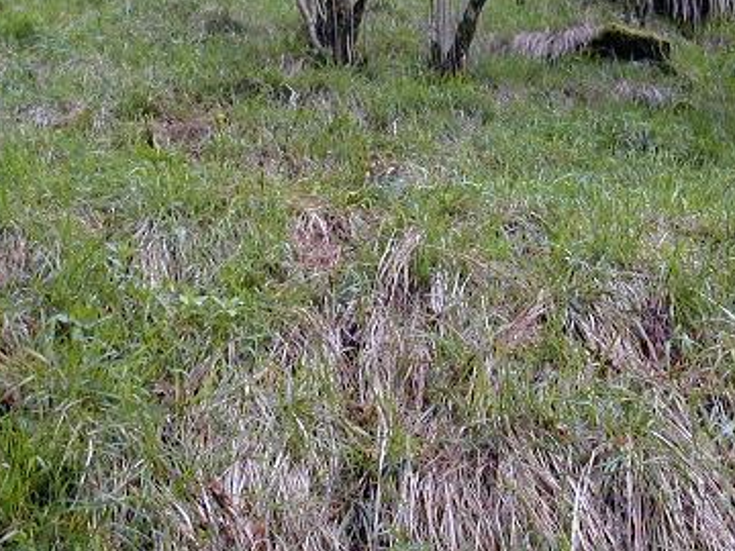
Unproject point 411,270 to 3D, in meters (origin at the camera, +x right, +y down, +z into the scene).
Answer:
(0.16, -0.02, 3.08)

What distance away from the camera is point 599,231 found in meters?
3.24

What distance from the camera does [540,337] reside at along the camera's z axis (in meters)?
2.82

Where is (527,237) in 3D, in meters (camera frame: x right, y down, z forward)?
(0.63, -0.15, 3.34)

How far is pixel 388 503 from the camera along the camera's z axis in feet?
7.87

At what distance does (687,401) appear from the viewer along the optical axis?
2.61 meters

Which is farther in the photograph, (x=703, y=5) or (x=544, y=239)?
(x=703, y=5)

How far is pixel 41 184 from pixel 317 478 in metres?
1.76

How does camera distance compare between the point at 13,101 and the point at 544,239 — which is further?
the point at 13,101

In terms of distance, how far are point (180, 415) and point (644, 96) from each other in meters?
3.87

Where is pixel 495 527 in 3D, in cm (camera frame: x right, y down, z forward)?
(35, 68, 233)

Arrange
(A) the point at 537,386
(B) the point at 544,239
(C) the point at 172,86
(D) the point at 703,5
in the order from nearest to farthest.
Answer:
(A) the point at 537,386 < (B) the point at 544,239 < (C) the point at 172,86 < (D) the point at 703,5

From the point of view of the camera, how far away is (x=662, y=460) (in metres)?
2.42

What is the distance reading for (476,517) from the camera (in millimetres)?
2354

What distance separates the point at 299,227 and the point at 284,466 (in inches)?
46.7

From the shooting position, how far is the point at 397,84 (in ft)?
16.7

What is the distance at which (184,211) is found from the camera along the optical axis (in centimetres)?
337

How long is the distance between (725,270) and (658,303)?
0.31 metres

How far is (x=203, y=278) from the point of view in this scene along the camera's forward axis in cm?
302

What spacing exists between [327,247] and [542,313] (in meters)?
0.87

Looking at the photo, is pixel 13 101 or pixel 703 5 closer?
pixel 13 101

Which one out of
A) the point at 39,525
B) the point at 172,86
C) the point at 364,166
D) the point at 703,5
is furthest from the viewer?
the point at 703,5

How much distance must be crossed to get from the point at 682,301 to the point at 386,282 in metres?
1.03
